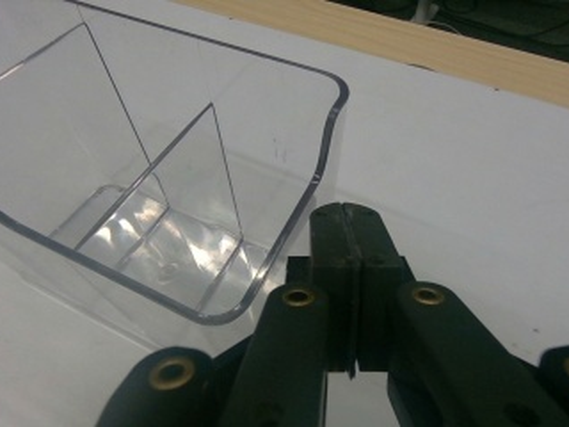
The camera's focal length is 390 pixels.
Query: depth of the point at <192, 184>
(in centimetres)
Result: Its depth is about 20.5 centimetres.
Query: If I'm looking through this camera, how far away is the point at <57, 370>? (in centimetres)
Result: I'd say 15.3 centimetres.
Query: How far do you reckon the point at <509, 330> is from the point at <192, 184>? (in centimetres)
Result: 16.3 centimetres
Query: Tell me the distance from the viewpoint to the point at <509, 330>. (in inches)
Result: The depth is 6.1 inches.
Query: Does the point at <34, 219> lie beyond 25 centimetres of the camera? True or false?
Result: False.
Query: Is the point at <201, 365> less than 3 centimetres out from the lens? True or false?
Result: False.
